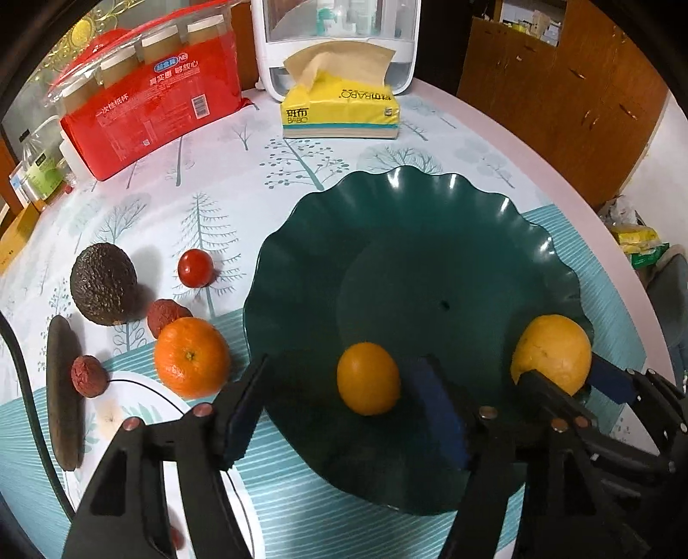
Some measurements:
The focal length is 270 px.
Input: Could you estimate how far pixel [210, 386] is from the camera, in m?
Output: Looks like 0.119m.
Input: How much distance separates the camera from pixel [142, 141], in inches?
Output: Looks like 10.4in.
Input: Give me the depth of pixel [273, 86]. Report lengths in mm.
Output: It's 301mm away.
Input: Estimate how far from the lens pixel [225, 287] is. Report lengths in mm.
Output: That's 175mm.
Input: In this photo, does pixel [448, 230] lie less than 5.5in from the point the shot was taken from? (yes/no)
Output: no
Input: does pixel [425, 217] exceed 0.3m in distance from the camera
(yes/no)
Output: no
